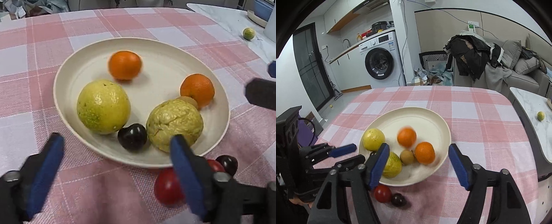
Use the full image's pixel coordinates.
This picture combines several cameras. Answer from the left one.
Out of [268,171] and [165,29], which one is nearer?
[268,171]

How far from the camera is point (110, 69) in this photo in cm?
22.5

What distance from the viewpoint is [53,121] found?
0.629 ft

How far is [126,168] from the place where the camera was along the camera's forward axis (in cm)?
17.5

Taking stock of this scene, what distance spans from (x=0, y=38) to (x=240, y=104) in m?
0.41

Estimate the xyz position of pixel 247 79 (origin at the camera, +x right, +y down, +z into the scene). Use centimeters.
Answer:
(18.8, -4.8, 30.2)

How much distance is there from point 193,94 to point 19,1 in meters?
1.36

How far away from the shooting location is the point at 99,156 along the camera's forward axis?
178 millimetres

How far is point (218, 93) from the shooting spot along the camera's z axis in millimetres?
230

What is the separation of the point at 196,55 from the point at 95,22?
199 millimetres

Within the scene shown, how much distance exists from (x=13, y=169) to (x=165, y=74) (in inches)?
8.44

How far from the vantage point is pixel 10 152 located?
0.16 metres

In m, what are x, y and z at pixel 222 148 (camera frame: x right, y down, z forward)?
(0.093, 0.042, 0.203)

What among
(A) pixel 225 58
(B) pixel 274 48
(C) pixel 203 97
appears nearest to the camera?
(C) pixel 203 97

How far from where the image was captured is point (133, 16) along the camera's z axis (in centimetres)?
39.3

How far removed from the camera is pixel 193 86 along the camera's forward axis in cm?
21.0
